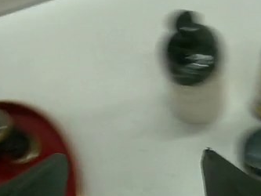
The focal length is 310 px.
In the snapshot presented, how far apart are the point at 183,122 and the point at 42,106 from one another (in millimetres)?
204

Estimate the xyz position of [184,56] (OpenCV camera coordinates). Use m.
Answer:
(0.049, -0.037, 0.280)

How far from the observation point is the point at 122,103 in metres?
0.411

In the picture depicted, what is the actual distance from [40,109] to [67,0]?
0.209 metres

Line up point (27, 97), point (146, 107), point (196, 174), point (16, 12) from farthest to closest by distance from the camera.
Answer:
1. point (16, 12)
2. point (27, 97)
3. point (146, 107)
4. point (196, 174)

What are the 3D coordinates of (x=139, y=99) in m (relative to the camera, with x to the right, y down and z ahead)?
(0.013, 0.003, 0.405)

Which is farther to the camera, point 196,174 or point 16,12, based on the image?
point 16,12

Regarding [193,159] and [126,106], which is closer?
[193,159]

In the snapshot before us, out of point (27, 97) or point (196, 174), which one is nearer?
point (196, 174)

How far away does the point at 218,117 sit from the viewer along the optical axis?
35.5 centimetres

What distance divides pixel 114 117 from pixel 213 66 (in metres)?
0.167

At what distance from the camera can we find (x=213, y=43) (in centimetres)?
27.6

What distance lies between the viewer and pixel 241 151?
0.773 ft

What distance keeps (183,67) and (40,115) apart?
22.9cm

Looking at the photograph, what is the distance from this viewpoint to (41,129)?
0.422m

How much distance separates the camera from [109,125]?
40.0 centimetres

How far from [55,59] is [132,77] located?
0.443ft

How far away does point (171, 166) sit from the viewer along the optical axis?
0.350 meters

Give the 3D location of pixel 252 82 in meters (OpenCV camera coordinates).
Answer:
(0.150, -0.020, 0.372)

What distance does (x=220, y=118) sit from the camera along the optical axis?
36.0 centimetres

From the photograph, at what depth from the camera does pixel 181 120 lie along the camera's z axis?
0.375m

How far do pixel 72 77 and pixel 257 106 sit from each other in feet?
0.844

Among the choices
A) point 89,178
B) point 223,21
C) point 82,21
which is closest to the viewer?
point 89,178
